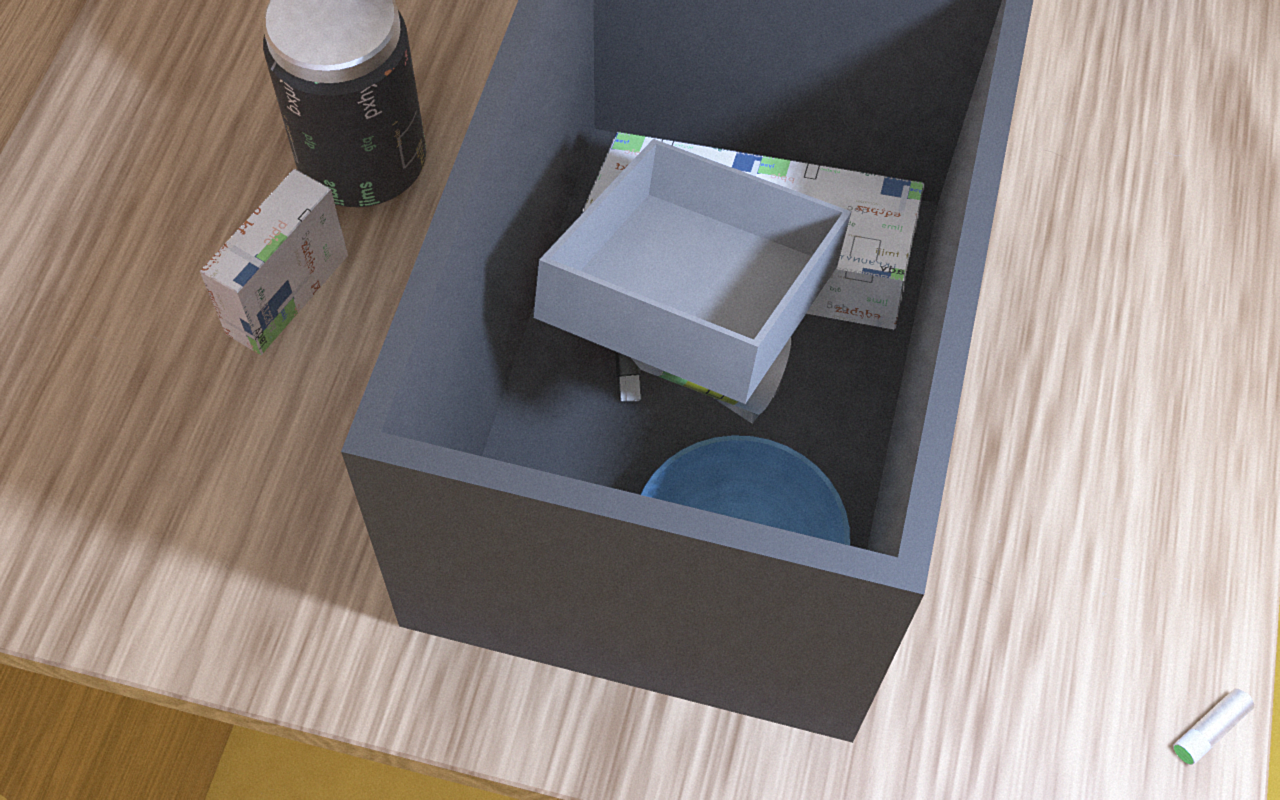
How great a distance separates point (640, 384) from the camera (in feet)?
3.143

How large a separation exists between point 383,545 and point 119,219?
365 mm

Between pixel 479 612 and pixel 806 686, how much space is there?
17.5 cm

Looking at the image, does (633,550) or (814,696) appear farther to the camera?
(814,696)

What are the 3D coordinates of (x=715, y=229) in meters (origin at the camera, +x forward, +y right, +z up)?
(0.881, 0.042, 0.096)

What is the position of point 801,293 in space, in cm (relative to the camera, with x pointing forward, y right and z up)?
(80.6, 8.3, 5.5)

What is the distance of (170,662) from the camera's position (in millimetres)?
872

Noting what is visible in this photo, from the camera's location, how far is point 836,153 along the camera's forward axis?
3.310 feet

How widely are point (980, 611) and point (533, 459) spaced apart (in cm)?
27.3

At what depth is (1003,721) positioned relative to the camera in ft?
2.836

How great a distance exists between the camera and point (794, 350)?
0.971 m

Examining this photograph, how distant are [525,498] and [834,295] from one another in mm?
278

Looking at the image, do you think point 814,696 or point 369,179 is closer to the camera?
point 814,696

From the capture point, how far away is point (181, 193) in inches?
40.28

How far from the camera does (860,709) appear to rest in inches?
31.80

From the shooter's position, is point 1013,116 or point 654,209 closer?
point 654,209

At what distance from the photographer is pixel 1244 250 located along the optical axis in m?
1.017
